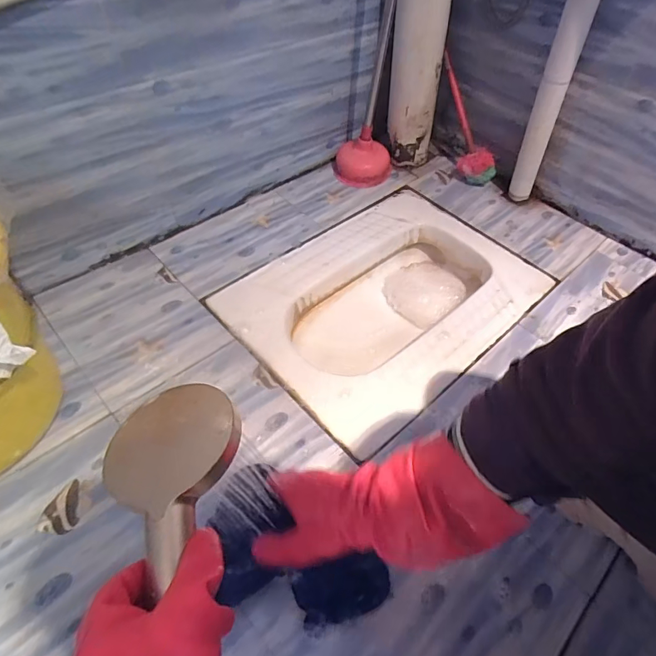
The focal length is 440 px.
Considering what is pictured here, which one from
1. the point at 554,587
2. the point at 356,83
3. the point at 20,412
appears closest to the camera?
the point at 554,587

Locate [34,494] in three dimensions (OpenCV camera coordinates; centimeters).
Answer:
(-36.1, 20.6, 60.9)

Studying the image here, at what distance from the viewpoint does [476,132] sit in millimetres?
1049

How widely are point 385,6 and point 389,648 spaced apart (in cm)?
111.5

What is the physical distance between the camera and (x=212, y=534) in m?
0.34

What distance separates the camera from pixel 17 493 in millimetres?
608

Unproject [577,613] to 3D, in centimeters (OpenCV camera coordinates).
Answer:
(29.2, 33.2, 49.8)

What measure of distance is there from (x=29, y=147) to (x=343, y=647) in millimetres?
773

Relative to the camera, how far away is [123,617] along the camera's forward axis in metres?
0.28

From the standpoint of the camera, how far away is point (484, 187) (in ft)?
3.31

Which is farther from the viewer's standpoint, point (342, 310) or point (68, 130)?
point (342, 310)

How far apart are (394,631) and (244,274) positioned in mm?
614

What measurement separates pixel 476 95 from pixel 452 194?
23.9 centimetres

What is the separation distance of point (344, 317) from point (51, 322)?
1.647ft

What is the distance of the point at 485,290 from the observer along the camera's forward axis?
823 millimetres

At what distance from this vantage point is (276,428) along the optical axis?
0.66 metres

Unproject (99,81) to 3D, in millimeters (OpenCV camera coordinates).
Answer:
(-334, -370, 684)

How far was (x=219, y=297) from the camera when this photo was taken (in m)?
0.81

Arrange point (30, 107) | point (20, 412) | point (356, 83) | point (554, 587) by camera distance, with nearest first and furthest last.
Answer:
point (554, 587) < point (20, 412) < point (30, 107) < point (356, 83)

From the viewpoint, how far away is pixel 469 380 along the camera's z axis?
68.9 cm

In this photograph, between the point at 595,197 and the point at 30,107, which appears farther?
the point at 595,197

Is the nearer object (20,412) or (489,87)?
(20,412)

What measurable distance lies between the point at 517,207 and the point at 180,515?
0.93m
